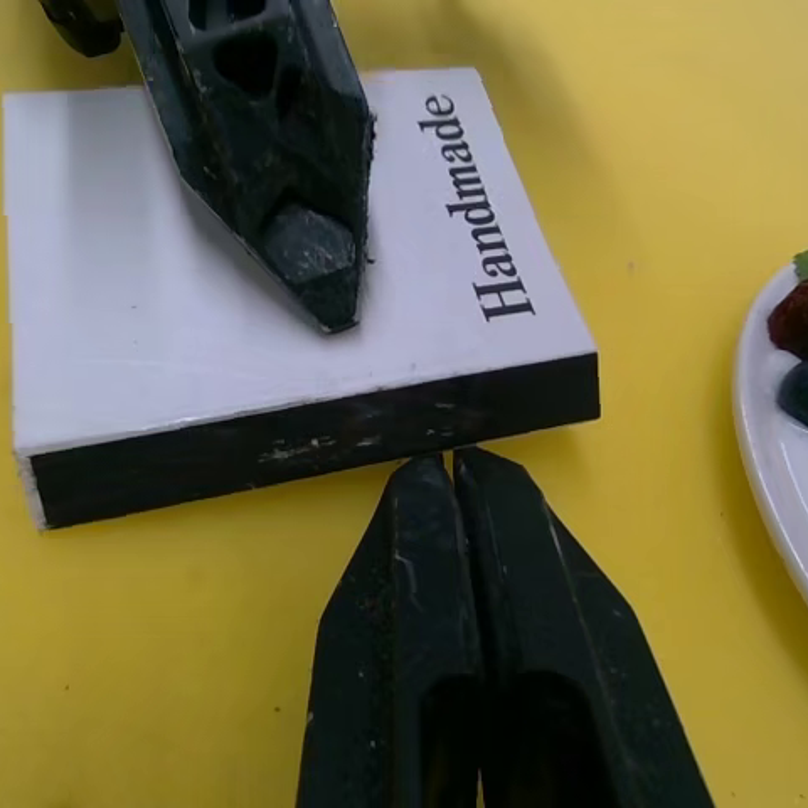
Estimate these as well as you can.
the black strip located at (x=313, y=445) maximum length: 0.084 m.
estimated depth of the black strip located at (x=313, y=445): 0.093 m.
